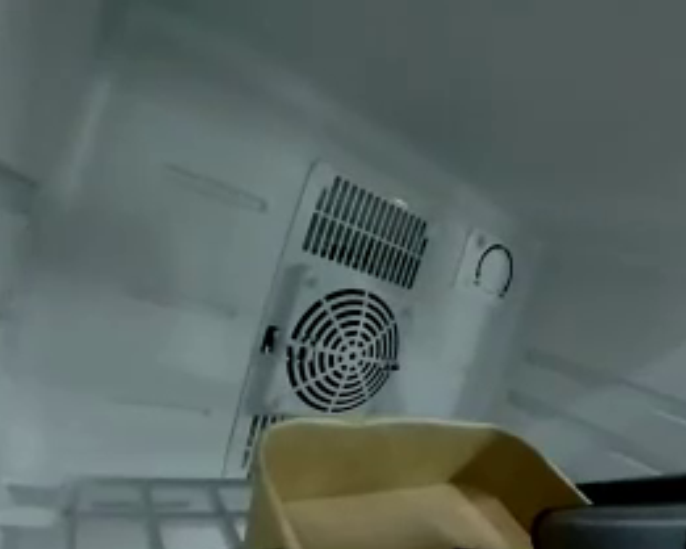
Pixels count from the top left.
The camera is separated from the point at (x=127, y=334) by 186 mm.
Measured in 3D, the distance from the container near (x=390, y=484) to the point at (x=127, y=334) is 145 mm.
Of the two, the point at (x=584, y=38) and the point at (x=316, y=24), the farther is the point at (x=316, y=24).
